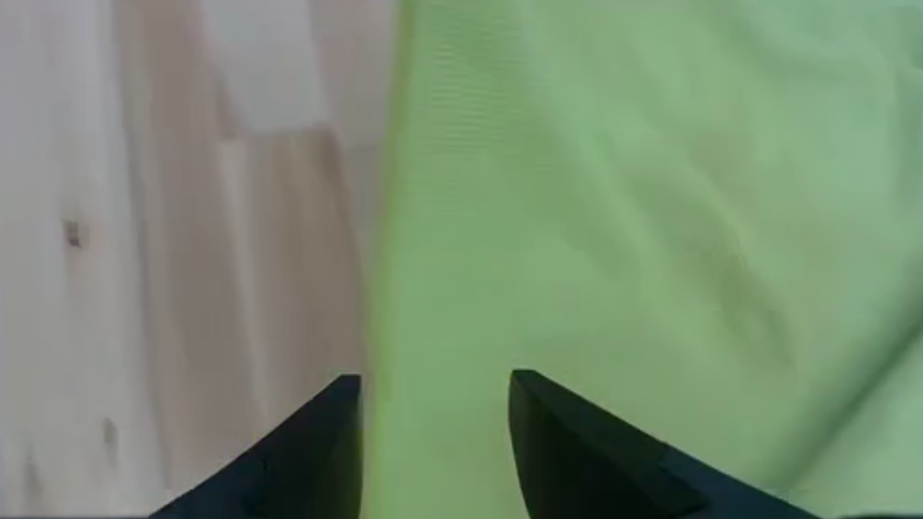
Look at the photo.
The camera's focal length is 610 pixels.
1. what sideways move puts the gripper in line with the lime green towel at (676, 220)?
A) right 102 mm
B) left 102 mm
A) right 102 mm
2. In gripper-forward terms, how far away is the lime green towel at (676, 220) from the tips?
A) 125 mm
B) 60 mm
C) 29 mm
A) 125 mm
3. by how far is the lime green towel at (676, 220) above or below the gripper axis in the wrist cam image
Up 5 mm
